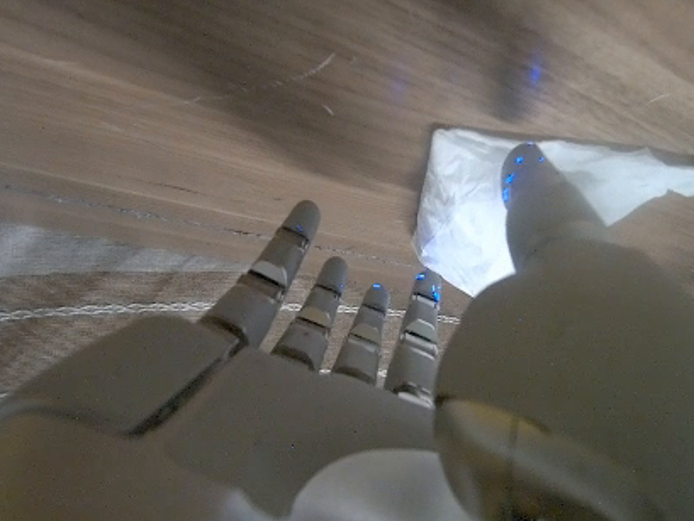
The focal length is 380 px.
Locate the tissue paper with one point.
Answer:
[620, 182]

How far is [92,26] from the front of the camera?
12.8 centimetres

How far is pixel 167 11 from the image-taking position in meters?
0.115

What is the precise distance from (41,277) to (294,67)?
64.9 centimetres

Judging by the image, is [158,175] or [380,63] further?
[158,175]

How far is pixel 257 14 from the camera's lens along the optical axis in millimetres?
110

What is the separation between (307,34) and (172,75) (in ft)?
0.203

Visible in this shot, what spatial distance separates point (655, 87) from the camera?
0.104 m

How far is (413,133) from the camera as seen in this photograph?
156 millimetres

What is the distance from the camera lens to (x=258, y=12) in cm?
10.9

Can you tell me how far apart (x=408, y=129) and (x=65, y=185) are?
31.0cm

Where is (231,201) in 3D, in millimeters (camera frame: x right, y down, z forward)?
(-85, -40, 300)

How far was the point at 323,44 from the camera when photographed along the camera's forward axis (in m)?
0.116

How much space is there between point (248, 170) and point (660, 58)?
0.637 feet

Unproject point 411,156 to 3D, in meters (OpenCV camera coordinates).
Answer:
(0.031, -0.044, 0.176)

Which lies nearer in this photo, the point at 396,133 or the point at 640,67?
the point at 640,67

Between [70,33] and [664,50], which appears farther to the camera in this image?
[70,33]

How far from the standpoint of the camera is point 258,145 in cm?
19.2
